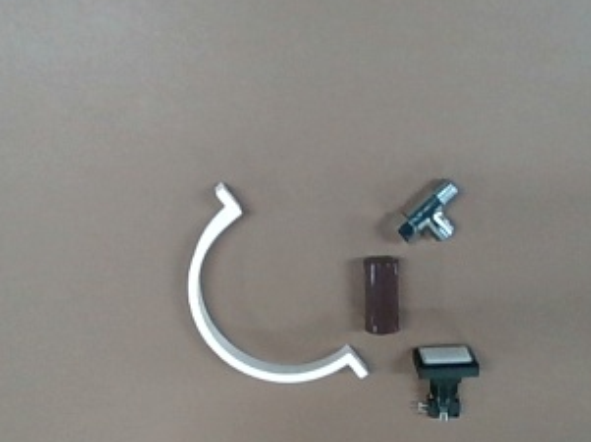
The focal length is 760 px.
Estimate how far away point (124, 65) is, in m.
0.60
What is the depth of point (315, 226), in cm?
63.4
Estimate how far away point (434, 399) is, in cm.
65.3
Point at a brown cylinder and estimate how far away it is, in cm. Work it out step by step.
Location: (377, 266)
Edge pixels: (381, 256), (381, 332)
Size in the image = 332 − 256 = 76 px
Real size ≈ 6.4 cm
Depth = focal length × real size / size in the image = 760 × 6.4 / 76 = 64.0 cm
